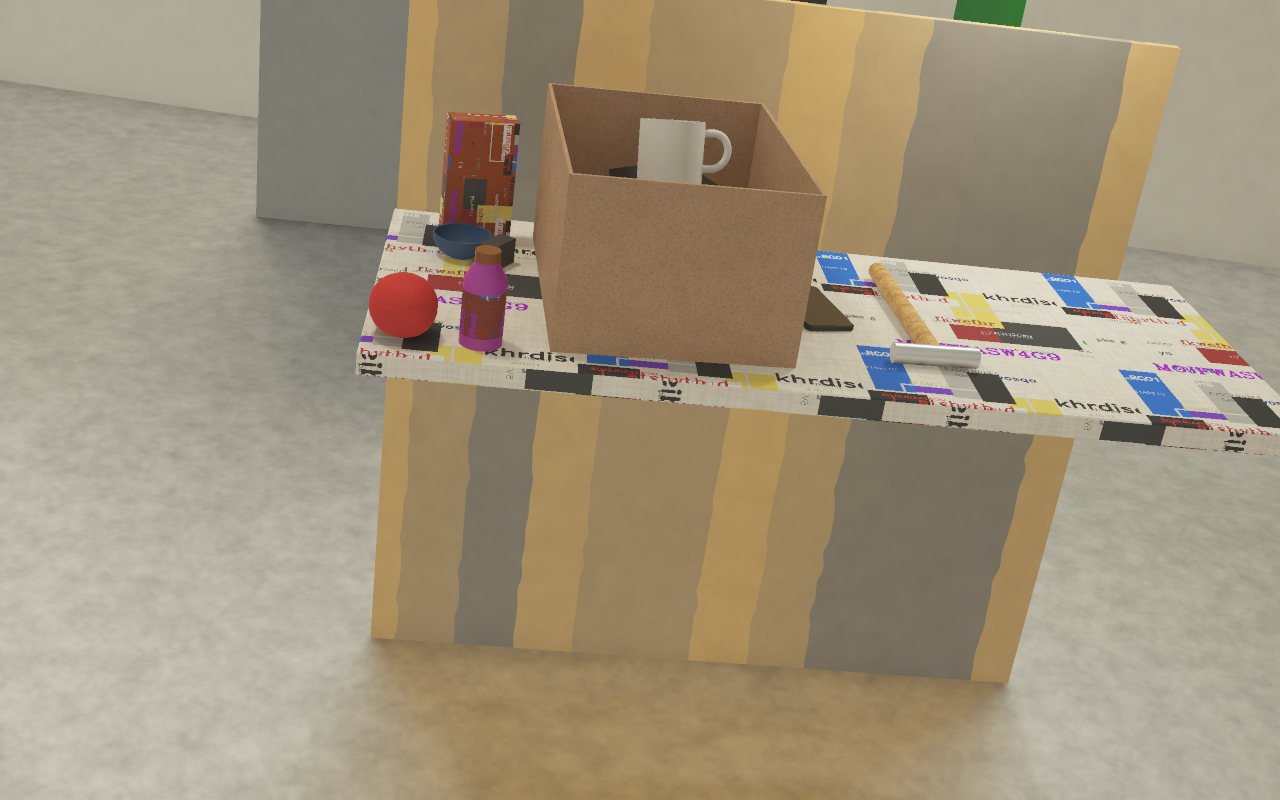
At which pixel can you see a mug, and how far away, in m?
(676, 150), 1.986 m

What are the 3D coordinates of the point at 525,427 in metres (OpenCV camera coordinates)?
(-0.194, 0.047, 2.658)

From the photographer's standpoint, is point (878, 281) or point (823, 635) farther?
point (823, 635)

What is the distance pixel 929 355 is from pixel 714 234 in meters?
0.333

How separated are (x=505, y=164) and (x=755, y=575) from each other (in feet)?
3.343

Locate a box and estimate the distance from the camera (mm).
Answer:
(479, 170), 2109 mm

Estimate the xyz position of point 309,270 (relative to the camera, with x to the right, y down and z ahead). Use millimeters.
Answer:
(-921, -361, 4366)

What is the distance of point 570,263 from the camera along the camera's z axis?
181.3cm

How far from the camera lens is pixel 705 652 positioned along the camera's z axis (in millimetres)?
2878

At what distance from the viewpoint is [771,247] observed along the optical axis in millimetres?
1832

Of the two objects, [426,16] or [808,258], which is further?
[426,16]

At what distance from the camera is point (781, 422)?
268.1 centimetres

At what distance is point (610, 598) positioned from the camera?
9.238 ft

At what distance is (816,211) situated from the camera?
5.967 feet

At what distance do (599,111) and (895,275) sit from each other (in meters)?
0.488

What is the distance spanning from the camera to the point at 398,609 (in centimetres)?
280.0

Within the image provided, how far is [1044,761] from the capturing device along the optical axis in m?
2.740

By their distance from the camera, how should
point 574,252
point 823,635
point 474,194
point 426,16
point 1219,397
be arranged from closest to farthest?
point 574,252 < point 1219,397 < point 474,194 < point 426,16 < point 823,635

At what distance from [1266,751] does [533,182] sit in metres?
1.679
